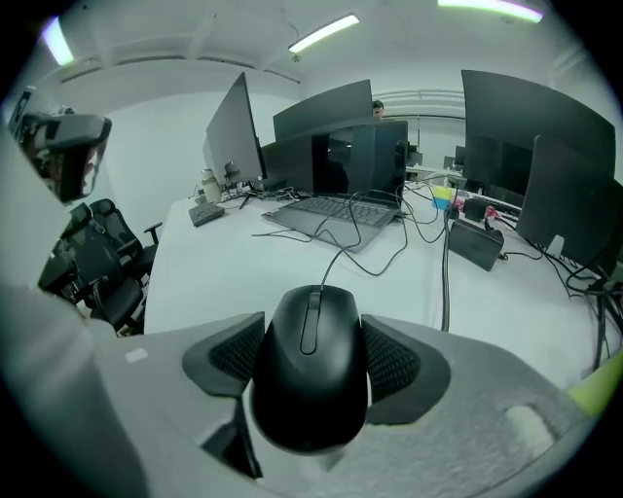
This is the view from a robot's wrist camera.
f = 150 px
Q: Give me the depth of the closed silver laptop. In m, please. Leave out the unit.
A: closed silver laptop not visible
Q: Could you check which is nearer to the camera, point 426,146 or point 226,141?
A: point 226,141
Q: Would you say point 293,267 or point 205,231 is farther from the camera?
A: point 205,231
